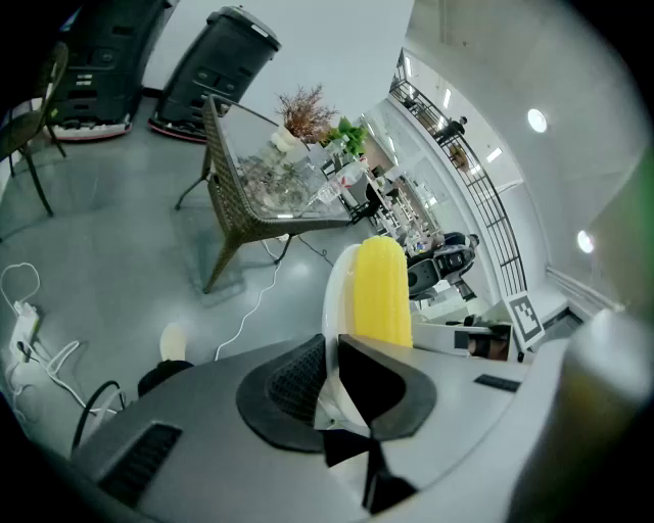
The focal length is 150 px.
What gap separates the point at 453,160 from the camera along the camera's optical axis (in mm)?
3221

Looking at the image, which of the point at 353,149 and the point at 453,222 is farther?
the point at 453,222

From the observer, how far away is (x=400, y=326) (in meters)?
0.113

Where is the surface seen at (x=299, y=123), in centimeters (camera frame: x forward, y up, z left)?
(42.8, 48.8, 10.4)

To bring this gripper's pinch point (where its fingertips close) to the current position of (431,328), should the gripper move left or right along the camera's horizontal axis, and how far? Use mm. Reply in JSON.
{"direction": "right", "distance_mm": 101}

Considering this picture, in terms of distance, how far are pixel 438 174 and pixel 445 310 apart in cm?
383.5

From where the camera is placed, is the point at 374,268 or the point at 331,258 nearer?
the point at 374,268

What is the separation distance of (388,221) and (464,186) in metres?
2.323

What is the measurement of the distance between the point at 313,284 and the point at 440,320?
176.22 inches

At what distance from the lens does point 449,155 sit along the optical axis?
3.208 m

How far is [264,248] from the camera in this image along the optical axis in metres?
1.086

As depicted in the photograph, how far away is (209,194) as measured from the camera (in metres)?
0.585

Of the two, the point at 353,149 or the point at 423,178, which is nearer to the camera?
the point at 353,149

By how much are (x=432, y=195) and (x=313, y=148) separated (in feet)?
14.141

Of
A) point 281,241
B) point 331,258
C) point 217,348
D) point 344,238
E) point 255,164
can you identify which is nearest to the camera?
point 255,164

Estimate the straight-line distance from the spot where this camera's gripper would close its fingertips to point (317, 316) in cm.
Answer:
117.2

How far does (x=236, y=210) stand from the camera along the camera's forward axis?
12.00 inches

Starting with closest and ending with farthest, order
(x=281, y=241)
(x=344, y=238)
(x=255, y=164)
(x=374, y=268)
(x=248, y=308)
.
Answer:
1. (x=374, y=268)
2. (x=255, y=164)
3. (x=248, y=308)
4. (x=281, y=241)
5. (x=344, y=238)

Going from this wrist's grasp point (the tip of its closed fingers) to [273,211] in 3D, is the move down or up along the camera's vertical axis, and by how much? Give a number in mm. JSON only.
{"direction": "up", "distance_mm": 177}

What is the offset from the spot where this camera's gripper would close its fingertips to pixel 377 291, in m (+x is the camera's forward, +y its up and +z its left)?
(0.008, 0.030, -0.030)

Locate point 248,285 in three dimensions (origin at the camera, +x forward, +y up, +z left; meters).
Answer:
(0.881, -0.146, 0.497)

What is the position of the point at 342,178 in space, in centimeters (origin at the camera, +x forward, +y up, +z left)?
(53.7, 31.5, -5.0)

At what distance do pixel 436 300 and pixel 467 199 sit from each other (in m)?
2.954

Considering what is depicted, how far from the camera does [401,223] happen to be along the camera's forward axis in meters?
3.865

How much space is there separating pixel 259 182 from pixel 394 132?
5.155 meters

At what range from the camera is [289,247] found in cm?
130.6

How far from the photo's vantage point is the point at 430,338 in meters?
0.136
